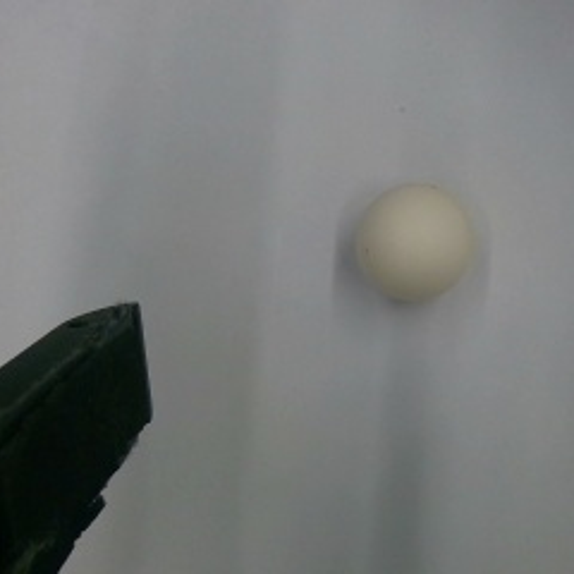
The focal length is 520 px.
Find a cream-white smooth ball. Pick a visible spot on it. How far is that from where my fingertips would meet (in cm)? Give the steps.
Where the fingertips would meet: pixel (398, 321), depth ≈ 11.4 cm
Cream-white smooth ball: pixel (414, 235), depth ≈ 16.4 cm
Ahead = object depth − fingertip depth = 16.4 − 11.4 = 5.0 cm
Right of the fingertips ≈ 1.0 cm
Down from the fingertips ≈ -2.4 cm
Distance = √(ahead² + right² + down²) = √(5.0² + 1.0² + (-2.4)²) = 5.6 cm
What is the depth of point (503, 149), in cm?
20.1
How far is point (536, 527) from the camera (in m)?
0.19
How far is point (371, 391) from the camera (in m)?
0.20
